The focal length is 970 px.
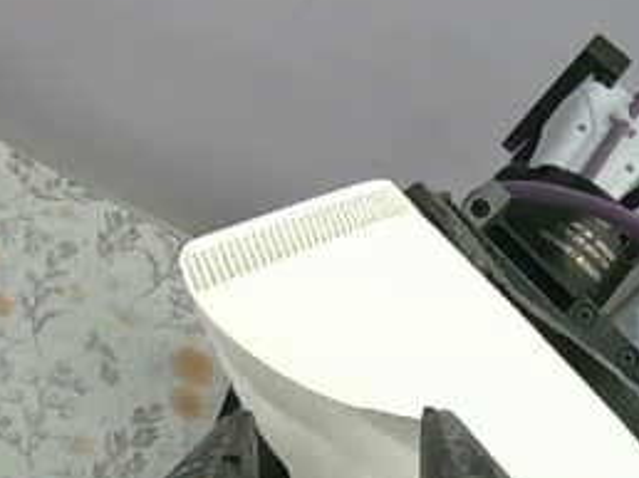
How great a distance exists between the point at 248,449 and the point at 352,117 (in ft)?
2.550

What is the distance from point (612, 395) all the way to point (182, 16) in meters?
0.667

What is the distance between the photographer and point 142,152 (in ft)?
3.099

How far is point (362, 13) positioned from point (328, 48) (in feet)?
0.146

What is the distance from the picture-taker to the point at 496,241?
12.31 inches

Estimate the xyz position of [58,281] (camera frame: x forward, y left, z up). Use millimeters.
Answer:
(804, 215, -35)

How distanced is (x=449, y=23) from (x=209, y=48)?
21.1 centimetres

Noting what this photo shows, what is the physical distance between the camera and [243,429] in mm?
131

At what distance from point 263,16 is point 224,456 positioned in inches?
29.88

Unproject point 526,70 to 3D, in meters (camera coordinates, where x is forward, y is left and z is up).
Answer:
(0.840, -0.178, 0.144)

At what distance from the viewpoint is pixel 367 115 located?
2.910ft

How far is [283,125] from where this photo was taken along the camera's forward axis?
0.906m

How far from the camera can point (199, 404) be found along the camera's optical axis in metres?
0.791

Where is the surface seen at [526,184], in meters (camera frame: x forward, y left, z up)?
(0.365, -0.078, 0.020)

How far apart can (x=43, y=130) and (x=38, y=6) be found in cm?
12.6

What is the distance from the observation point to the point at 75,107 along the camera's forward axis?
92.4cm

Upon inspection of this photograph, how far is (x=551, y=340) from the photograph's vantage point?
0.254m

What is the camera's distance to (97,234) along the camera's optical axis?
864 millimetres
